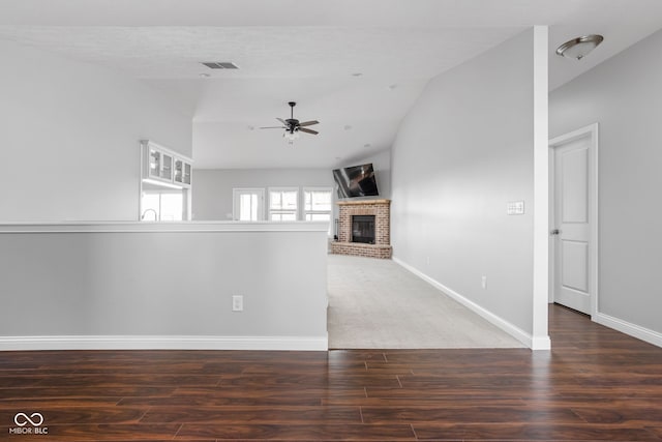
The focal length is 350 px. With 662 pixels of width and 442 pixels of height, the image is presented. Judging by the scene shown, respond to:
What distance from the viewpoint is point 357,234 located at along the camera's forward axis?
10.4 meters

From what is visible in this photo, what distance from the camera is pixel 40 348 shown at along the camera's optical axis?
108 inches

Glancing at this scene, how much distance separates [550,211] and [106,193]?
5242 millimetres

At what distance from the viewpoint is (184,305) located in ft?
9.14

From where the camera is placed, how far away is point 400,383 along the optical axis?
7.23 feet

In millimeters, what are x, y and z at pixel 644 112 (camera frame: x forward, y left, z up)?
(3092, -2736, 947)

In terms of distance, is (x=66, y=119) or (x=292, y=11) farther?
(x=66, y=119)

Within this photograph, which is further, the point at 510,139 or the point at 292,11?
the point at 510,139

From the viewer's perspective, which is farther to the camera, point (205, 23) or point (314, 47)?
point (314, 47)

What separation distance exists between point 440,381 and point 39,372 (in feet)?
8.63

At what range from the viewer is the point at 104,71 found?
156 inches

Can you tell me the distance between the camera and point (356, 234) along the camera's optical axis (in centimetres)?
1047

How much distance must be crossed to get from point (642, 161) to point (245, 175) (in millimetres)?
9599

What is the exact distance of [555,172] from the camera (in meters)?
4.33

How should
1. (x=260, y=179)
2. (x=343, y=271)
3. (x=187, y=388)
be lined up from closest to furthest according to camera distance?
1. (x=187, y=388)
2. (x=343, y=271)
3. (x=260, y=179)

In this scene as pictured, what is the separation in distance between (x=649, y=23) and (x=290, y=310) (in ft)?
12.0

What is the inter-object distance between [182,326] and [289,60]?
289cm

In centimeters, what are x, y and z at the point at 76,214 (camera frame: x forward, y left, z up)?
(356, 256, 6)

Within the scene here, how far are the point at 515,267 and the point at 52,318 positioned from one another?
12.6 ft

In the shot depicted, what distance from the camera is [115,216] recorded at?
4.12m

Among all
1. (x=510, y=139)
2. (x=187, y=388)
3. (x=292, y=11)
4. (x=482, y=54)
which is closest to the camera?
(x=187, y=388)

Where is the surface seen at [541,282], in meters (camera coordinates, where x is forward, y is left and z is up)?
(2.87, -1.70, -0.49)

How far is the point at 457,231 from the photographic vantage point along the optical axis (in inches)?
178
